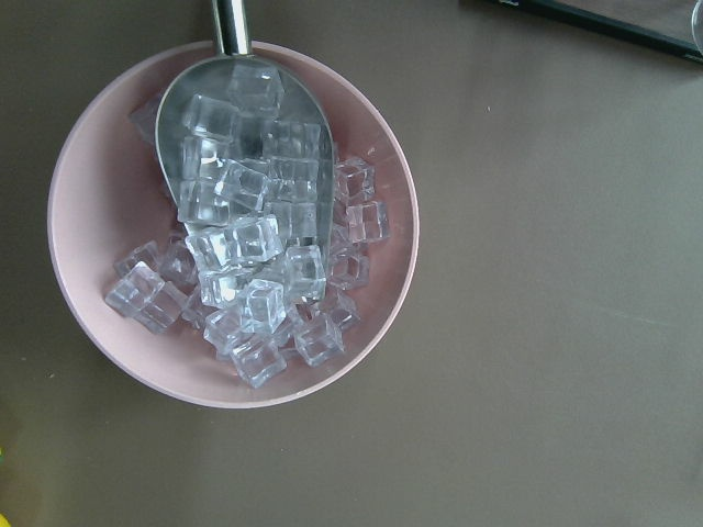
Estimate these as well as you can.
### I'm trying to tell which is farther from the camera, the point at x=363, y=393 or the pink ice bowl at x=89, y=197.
The point at x=363, y=393.

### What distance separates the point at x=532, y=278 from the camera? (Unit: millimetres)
388 mm.

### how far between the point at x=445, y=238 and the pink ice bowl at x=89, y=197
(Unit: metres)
0.239 m.

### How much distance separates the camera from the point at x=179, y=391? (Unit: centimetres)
28.5 cm.

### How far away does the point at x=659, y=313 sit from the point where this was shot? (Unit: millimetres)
395 mm.

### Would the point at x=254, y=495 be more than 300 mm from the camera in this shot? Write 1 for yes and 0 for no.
1

